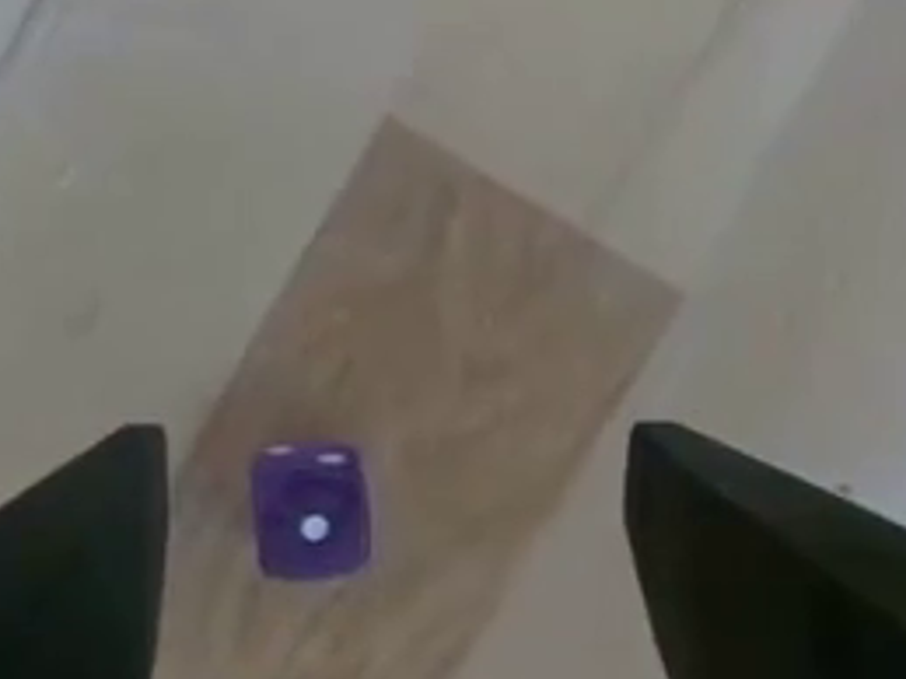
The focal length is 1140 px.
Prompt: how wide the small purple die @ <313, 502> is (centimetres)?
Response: 1.3 cm

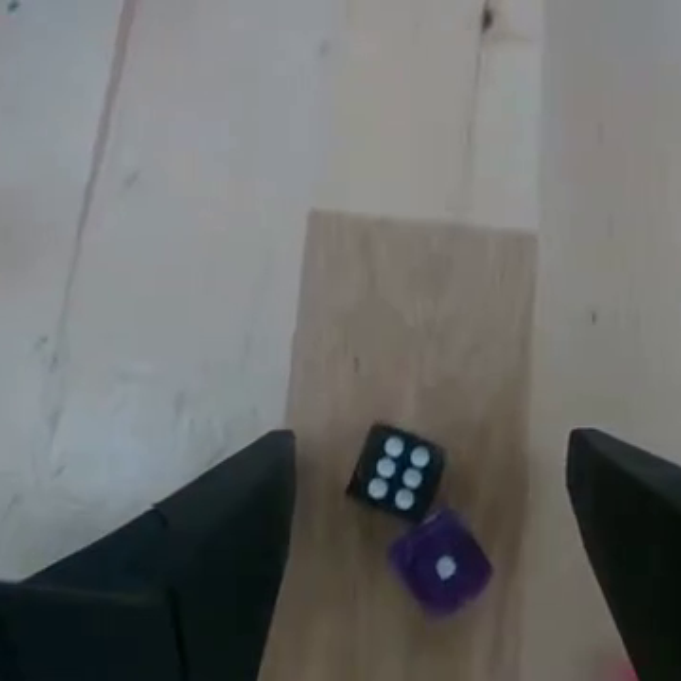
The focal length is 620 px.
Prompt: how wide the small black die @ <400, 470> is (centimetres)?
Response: 1.4 cm

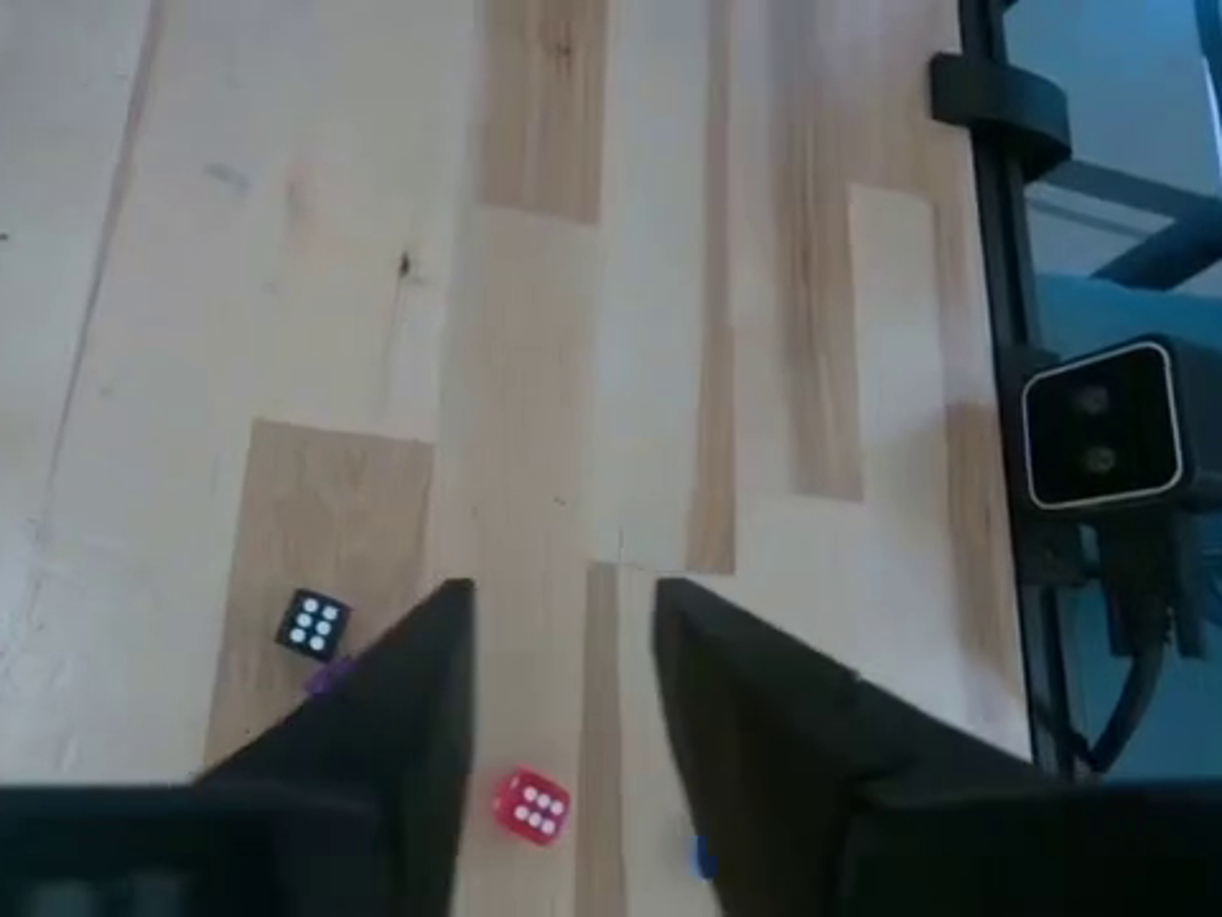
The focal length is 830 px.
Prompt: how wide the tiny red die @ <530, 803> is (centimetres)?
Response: 1.7 cm

